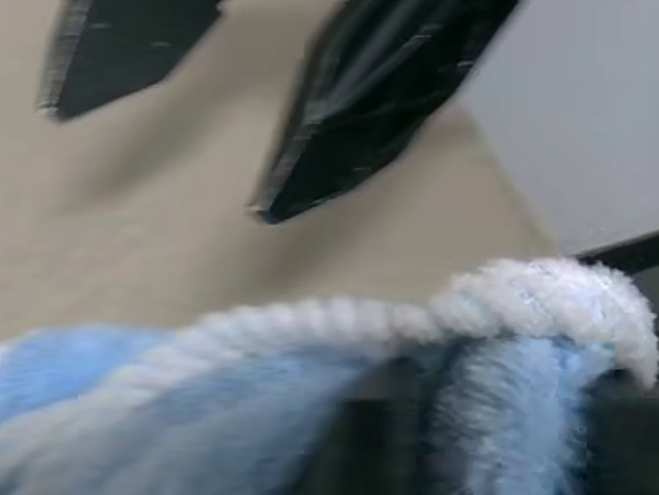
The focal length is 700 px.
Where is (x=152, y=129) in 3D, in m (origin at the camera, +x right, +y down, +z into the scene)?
(-0.051, -0.034, 0.214)

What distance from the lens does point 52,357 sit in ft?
0.434

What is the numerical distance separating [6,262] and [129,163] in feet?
0.138

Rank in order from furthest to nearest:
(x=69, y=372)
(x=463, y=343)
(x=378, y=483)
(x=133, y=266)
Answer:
1. (x=133, y=266)
2. (x=69, y=372)
3. (x=463, y=343)
4. (x=378, y=483)

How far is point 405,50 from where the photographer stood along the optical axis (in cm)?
11.6

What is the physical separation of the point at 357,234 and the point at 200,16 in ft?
0.216

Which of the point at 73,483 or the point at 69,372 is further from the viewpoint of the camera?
the point at 69,372

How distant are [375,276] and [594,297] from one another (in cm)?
7.5

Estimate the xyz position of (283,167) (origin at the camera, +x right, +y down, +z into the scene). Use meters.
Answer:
(-0.007, -0.013, 0.114)

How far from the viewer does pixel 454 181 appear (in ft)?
0.588

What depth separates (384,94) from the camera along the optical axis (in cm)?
11.7

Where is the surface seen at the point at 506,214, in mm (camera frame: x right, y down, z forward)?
(43, -8, 169)

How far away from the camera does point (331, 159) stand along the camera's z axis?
11.7 cm

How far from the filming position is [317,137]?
0.371ft

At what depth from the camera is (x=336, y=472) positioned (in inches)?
2.52

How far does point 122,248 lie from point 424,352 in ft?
0.362

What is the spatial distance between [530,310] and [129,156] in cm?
14.9

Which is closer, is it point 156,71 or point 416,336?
point 416,336

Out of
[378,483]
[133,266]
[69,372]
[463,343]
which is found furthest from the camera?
[133,266]

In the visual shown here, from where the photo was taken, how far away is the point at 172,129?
0.213m

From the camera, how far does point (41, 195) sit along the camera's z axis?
8.04 inches

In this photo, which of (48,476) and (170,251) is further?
(170,251)
